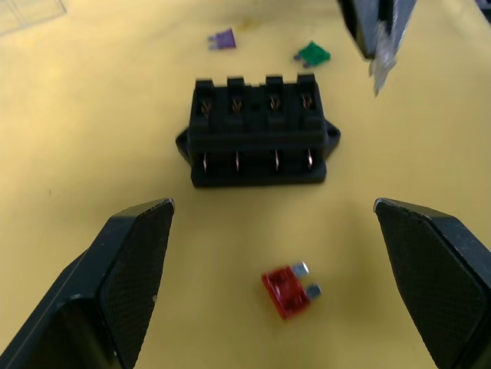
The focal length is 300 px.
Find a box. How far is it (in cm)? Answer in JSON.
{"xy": [259, 137], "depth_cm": 13.1}
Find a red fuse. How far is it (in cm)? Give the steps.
Position in the image: (288, 290)
Edges: (282, 267), (303, 308)
Apparent size = √((303 - 282)² + (308 - 267)²) = 46 px
Real size ≈ 1.6 cm
Distance = focal length · real size / apparent size = 300 · 1.6 / 46 = 10.4 cm
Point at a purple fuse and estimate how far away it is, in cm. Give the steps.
Position in the image: (223, 38)
Edges: (208, 41), (234, 38)
Apparent size = √((234 - 208)² + (41 - 38)²) = 26 px
Real size ≈ 1.8 cm
Distance = focal length · real size / apparent size = 300 · 1.8 / 26 = 20.8 cm
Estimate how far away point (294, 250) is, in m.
0.124
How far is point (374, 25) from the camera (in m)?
0.097
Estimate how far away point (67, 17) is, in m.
0.232
